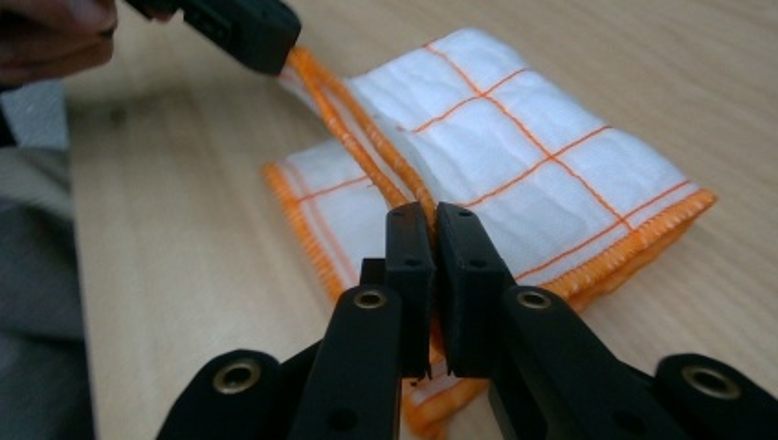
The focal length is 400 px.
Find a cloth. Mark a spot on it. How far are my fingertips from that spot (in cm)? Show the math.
Where the fingertips would meet: at (419, 242), depth ≈ 11.2 cm
Cloth: at (461, 132), depth ≈ 20.0 cm
Ahead = object depth - fingertip depth = 20.0 - 11.2 = 8.8 cm
Right of the fingertips ≈ 2.8 cm
Down from the fingertips ≈ -5.0 cm
Total distance = √(ahead² + right² + down²) = √(8.8² + 2.8² + (-5.0)²) = 10.5 cm
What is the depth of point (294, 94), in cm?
24.4
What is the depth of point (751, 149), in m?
0.19
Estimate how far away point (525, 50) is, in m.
0.25
